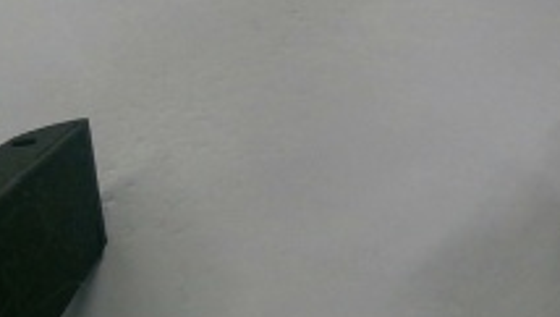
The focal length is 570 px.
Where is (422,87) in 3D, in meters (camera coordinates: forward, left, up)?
(0.114, -0.029, 0.014)

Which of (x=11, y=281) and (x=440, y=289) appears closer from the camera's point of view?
(x=11, y=281)

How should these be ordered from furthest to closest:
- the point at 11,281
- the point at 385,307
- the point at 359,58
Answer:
the point at 359,58 > the point at 385,307 > the point at 11,281

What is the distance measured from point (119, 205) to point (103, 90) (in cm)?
2.5

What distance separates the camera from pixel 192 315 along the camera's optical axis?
9.6 cm

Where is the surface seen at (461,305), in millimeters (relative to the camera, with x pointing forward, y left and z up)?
(95, -31, -25)

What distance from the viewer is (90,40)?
12.1 cm

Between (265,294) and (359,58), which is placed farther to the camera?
(359,58)

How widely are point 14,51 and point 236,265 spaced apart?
0.214ft

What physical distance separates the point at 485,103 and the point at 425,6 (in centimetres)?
2.6

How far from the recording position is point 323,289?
0.10 m

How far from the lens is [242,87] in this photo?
0.376 ft

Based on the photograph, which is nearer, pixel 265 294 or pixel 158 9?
pixel 265 294

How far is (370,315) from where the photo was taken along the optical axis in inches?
3.73

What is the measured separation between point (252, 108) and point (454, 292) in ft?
0.17

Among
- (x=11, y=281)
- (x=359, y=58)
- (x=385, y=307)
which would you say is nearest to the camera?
(x=11, y=281)

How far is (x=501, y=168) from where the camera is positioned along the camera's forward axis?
106 millimetres

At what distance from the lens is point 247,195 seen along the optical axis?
105 mm

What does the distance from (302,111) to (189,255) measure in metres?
0.04

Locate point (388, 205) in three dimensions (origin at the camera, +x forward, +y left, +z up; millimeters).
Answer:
(103, -20, -9)

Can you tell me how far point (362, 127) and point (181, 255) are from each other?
42 mm

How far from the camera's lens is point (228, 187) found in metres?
0.11

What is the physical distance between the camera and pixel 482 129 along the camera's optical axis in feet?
0.36
